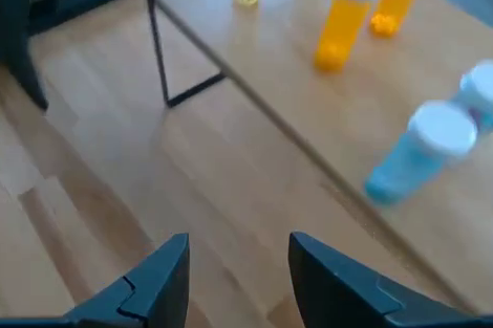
Operator: Should a centred tool travel away from or towards the right side of the frame to grab the white cap near (442,126)?
Robot: towards
Operator: By the rule that equal-sized things look smaller with distance, which of two equal-sized objects at these positions would seem largest, the white cap near (442,126) or the orange bottle near (327,60)?
Robot: the white cap
Operator: If the white cap near (442,126) were pushed sideways until it fit snugly against the orange bottle near (327,60), which way would it travel in the photo, left or right?
Robot: left
Operator: For someone being photographed and looking back at this camera, is the orange bottle near (327,60) on their left or right?
Robot: left
